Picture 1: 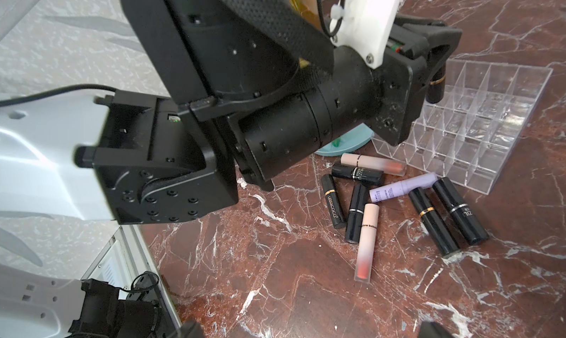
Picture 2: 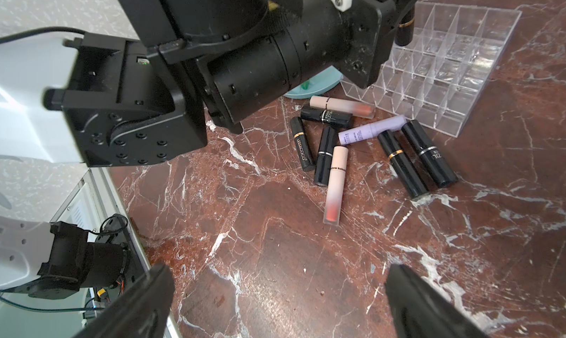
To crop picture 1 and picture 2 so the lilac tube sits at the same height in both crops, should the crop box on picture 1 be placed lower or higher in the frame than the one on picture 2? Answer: lower
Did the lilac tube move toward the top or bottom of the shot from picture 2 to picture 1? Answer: bottom
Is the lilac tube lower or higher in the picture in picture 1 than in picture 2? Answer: lower
